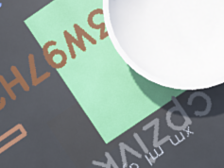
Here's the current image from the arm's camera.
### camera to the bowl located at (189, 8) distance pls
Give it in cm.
The depth is 16.8 cm.

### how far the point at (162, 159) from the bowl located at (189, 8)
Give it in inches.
roughly 4.0 in

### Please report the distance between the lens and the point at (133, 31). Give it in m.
Roughly 0.170 m.

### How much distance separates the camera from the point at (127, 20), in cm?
It's 16.9 cm away.

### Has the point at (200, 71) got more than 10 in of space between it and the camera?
No.

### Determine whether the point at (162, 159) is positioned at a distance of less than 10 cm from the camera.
No.

